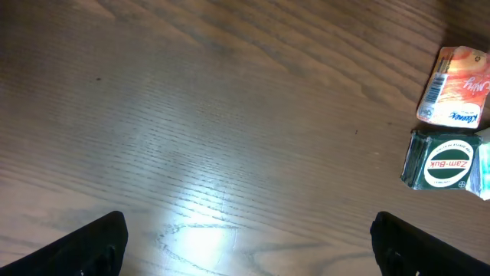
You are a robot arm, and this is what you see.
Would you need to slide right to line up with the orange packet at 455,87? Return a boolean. true
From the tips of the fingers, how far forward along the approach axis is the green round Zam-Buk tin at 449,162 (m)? 0.155 meters
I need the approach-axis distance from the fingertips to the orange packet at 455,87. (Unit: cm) 16.3 centimeters
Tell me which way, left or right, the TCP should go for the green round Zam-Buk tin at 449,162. right
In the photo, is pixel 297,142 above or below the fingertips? above
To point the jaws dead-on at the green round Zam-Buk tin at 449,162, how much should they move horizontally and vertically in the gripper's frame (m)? 0.217 meters right / 0.067 meters down
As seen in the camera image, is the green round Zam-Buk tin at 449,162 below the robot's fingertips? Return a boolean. false
